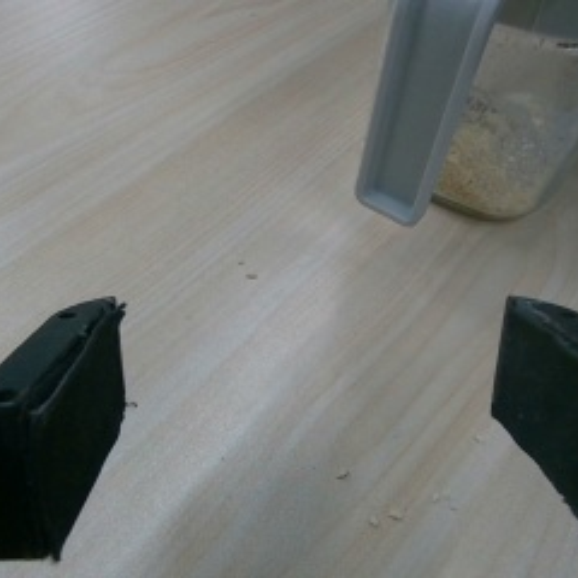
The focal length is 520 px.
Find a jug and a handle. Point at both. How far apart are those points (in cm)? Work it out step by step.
Jug: pixel (482, 121), depth: about 15.9 cm
Handle: pixel (439, 34), depth: about 12.3 cm
Offset across the image: about 2.7 cm
Depth offset = 15.9 - 12.3 = 3.6 cm
Total distance = sqrt(offset across the image^2 + depth offset^2) = sqrt(2.7^2 + 3.6^2) = 4.5 cm
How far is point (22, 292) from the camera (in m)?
0.171
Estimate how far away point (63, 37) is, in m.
0.264
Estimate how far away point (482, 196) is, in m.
0.179
